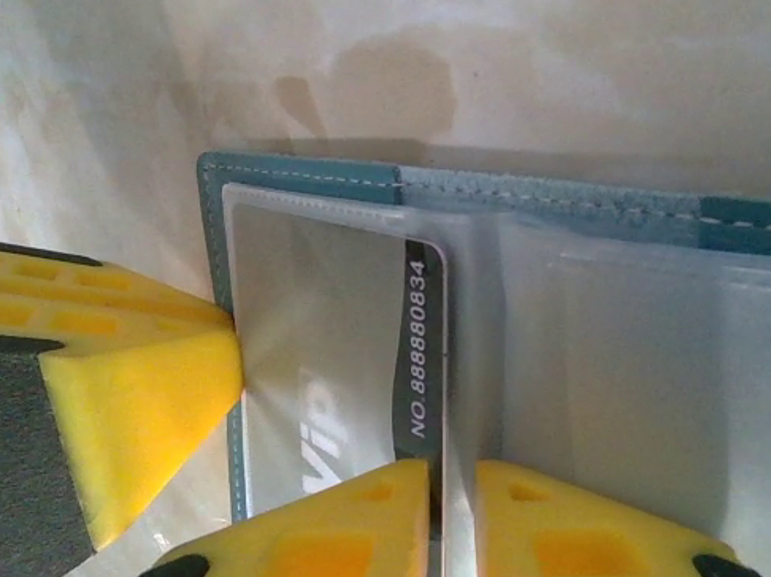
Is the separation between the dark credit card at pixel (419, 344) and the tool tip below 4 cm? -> yes
